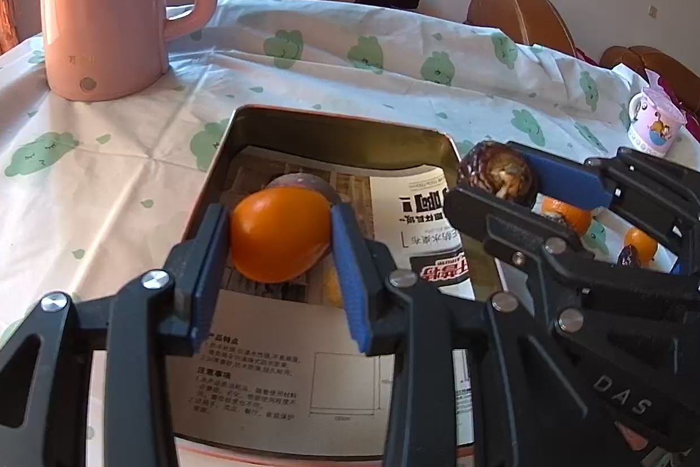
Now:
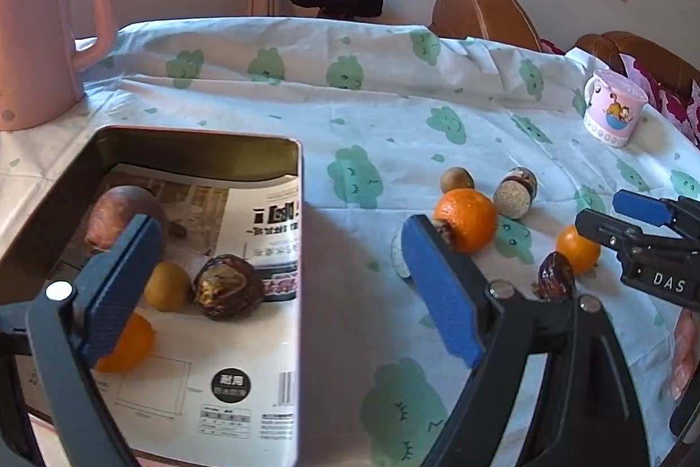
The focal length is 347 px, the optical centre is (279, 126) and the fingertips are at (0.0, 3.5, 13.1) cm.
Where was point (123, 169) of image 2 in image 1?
[253, 152]
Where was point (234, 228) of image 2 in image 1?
[386, 217]
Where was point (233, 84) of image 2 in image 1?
[337, 69]
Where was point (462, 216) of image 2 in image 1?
[569, 211]
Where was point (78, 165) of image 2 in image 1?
[226, 145]
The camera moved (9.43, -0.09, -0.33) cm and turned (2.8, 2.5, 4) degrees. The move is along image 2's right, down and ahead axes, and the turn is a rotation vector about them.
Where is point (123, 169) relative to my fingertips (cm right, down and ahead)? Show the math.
Same point in image 1: (253, 152)
Lens distortion: too large to triangulate
Depth ≈ 25.1 cm
Right of the camera ≈ -12.3 cm
Down from the camera ≈ 3.4 cm
From the fingertips = (right, down, depth) - fingertips = (-12.3, 3.4, 25.1) - (0.0, 3.5, 13.1) = (-12.3, -0.1, 12.0) cm
Between the fingers? no
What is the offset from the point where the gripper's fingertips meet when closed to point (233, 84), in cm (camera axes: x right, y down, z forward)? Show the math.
Same point in image 1: (337, 69)
Lens distortion: small
Without the rotation = (337, 69) rotated by (-2.8, -2.5, -4) degrees = (318, 83)
Parallax in x = 318 - 233 = 85 px
Pixels from centre = 318 - 279 = 39 px
Depth = (focal length · move right - pixels from centre · move ahead) / parallax = (347 · 9.43 - 39 · (-0.33)) / 85 = (3272.21 - (-12.87)) / 85 = 3285.08 / 85 = 38.6 cm
Right of the camera = (x - centre x) · depth / focal length = (233 - 279) · 38.6 / 347 = -5.1 cm
Down from the camera = (y - centre y) · depth / focal length = (84 - 126) · 38.6 / 347 = -4.7 cm
From the fingertips = (right, down, depth) - fingertips = (-5.1, -4.7, 38.6) - (0.0, 3.5, 13.1) = (-5.1, -8.2, 25.5) cm
Between the fingers? no
